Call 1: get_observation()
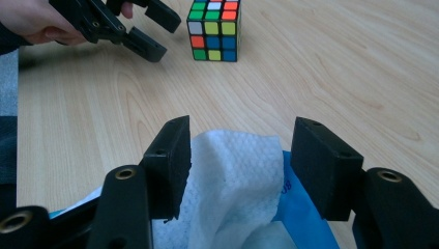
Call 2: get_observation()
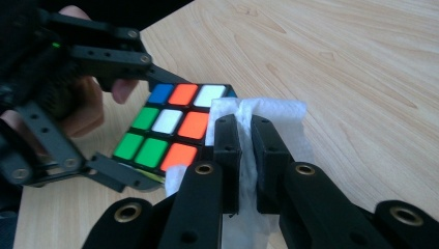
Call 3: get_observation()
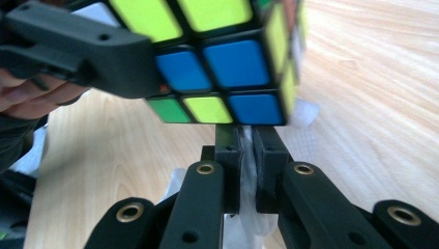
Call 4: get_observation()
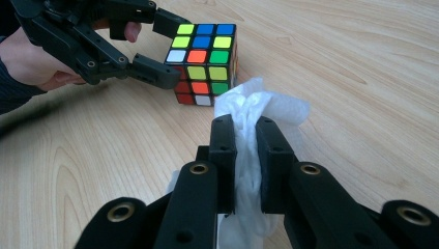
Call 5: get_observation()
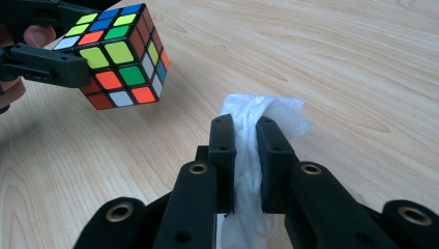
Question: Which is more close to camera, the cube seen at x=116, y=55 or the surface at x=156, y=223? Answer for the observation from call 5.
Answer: the surface at x=156, y=223

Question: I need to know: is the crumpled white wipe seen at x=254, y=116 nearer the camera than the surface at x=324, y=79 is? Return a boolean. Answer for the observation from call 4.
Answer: true

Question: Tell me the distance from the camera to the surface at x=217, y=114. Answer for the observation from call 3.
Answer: 7.2 centimeters

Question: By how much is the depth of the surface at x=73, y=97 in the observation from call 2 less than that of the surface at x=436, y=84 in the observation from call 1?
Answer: 5.9 centimeters

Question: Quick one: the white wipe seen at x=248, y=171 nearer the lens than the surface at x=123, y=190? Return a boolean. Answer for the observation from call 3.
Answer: true

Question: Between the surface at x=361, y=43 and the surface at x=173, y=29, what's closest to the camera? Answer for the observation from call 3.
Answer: the surface at x=173, y=29

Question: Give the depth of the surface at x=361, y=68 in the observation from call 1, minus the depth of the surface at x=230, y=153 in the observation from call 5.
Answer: 18.4 centimeters

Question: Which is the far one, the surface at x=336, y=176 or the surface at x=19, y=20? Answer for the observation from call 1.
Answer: the surface at x=19, y=20

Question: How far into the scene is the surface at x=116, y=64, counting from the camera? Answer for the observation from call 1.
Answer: 29.8 centimeters

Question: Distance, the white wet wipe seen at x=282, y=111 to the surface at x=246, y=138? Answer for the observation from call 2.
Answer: 3.5 centimeters

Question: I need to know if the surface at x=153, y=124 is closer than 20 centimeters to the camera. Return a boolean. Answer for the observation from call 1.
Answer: false

